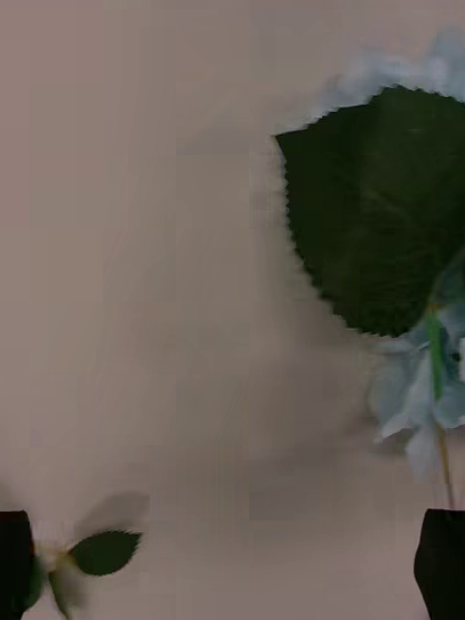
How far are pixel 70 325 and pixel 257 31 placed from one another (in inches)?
7.03

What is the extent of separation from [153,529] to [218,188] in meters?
0.213

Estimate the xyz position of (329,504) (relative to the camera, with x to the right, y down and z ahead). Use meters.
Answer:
(0.065, 0.130, 0.300)

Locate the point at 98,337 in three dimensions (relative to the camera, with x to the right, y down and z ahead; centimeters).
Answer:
(-7.3, 1.5, 24.5)

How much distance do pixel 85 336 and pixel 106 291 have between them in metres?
0.028

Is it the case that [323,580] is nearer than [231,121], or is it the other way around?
[231,121]

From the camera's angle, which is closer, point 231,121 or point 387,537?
point 231,121

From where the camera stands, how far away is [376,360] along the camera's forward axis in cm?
27.6

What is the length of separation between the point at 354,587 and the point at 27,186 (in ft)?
1.115

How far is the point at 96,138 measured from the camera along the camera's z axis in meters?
0.218

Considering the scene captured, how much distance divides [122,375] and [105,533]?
4.23 inches

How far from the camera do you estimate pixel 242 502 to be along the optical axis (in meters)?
0.289

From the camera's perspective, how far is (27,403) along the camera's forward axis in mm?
248

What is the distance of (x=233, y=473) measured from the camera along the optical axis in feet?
0.925

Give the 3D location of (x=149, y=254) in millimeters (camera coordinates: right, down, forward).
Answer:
(-44, -30, 237)

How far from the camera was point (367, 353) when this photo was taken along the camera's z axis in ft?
0.900

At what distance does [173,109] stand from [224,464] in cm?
20.6

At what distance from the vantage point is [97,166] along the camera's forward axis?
0.221 metres

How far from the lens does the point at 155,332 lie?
24.9 cm

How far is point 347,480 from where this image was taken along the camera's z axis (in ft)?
0.976
